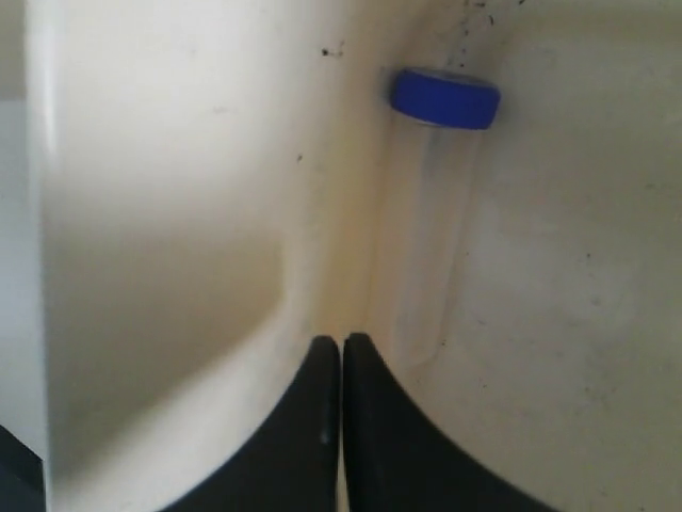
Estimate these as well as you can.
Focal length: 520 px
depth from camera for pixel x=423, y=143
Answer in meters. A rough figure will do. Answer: roughly 0.19 meters
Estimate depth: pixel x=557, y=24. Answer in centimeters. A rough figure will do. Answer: roughly 17 centimeters
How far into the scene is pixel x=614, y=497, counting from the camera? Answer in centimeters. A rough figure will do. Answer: roughly 19 centimeters
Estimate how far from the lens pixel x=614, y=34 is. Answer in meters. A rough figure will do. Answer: roughly 0.16 meters
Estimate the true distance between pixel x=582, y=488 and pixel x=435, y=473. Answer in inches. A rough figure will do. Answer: roughly 6 inches
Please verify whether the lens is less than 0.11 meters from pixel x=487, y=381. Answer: no
